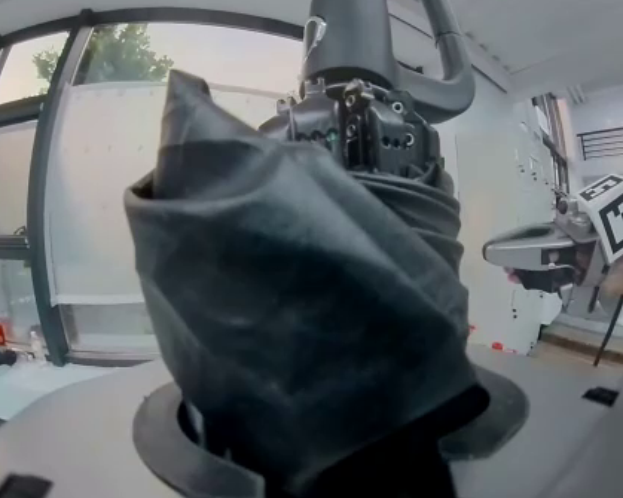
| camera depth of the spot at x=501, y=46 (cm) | 116.5 |
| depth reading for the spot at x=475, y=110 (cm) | 138.2 |
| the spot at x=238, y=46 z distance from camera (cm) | 108.3 |
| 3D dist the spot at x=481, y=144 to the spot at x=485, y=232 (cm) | 59.1 |
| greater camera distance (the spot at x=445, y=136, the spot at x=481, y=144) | spot at x=445, y=136 |
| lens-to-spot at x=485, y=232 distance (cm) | 118.5 |
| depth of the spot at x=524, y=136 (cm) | 98.0 |
